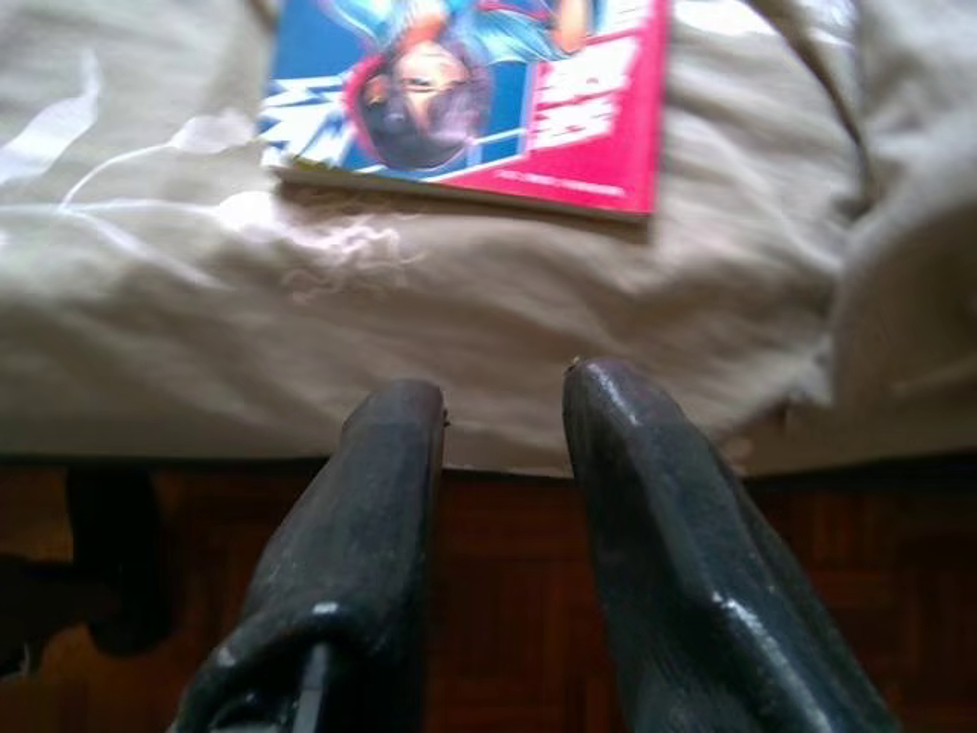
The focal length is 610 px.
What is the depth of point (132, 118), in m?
0.233
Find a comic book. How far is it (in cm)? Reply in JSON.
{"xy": [521, 100], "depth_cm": 23.3}
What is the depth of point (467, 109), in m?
0.233
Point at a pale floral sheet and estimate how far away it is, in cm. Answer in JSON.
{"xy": [194, 313], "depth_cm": 23.7}
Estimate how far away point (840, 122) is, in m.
0.226
